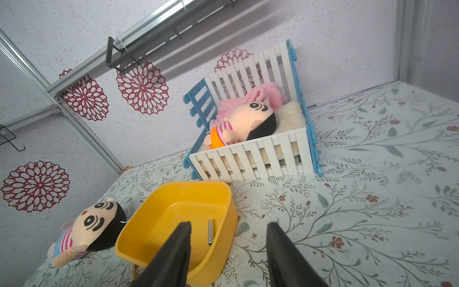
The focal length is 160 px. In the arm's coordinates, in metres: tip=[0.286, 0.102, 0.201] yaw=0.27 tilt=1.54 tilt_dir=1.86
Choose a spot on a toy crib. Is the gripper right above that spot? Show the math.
Toy crib: at (225, 163)
Spot straight below the gripper: below the image
Offset right in the image: about -0.066 m
Offset up in the image: about 0.257 m
Image right, in the arm's axes = (cos(yaw), sin(yaw)) = (cos(0.27), sin(0.27)) = (0.964, 0.267)
Image up, in the arm's axes = (-sin(yaw), cos(yaw)) = (-0.267, 0.964)
Move = offset right * image right + offset up * image up = -0.066 * (0.964, 0.267) + 0.257 * (-0.267, 0.964) = (-0.132, 0.230) m
Target = tip + move = (0.286, 0.102) + (-0.132, 0.230) = (0.154, 0.332) m
Length of the move = sqrt((-0.132)^2 + 0.230^2) = 0.265 m
Lined up (within 0.02 m)? 0.265 >= 0.02, so no
